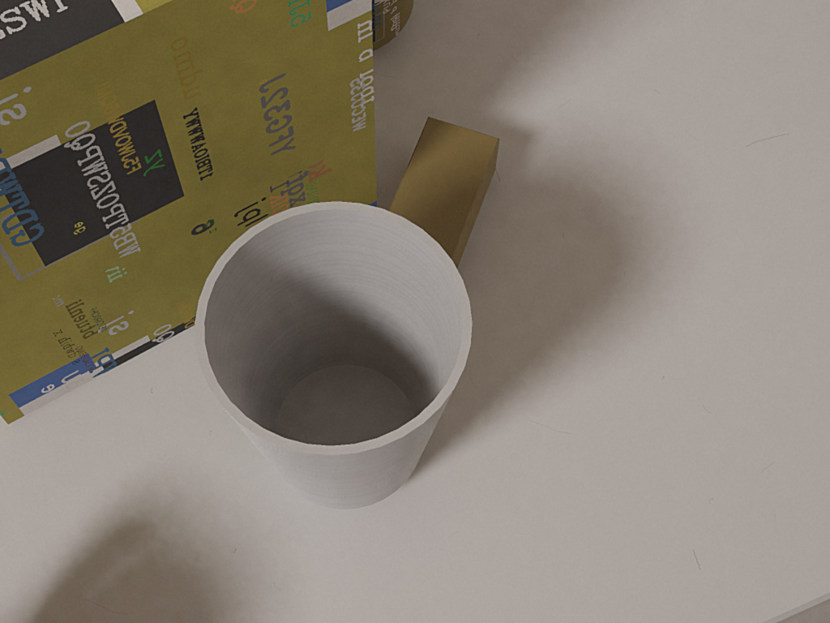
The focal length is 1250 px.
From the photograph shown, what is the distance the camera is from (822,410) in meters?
0.511

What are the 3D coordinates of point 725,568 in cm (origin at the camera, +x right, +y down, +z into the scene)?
(12.0, 9.9, 48.4)

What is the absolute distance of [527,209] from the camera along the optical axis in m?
0.548

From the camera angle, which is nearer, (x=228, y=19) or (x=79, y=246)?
(x=228, y=19)

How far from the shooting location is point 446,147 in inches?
20.82

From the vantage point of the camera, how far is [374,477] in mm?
435

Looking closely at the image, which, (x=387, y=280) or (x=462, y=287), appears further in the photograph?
(x=387, y=280)

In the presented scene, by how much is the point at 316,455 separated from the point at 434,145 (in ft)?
0.611

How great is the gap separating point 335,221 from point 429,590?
0.150 m

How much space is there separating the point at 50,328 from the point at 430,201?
0.161 meters

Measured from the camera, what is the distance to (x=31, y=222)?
0.399 metres

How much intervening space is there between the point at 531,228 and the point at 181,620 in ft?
0.716

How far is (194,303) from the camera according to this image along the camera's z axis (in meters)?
0.506

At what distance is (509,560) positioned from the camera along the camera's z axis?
1.587ft

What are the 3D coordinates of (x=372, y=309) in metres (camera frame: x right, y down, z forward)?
(-0.016, -0.001, 0.472)

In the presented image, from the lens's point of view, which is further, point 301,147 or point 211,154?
point 301,147

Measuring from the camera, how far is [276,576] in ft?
1.574
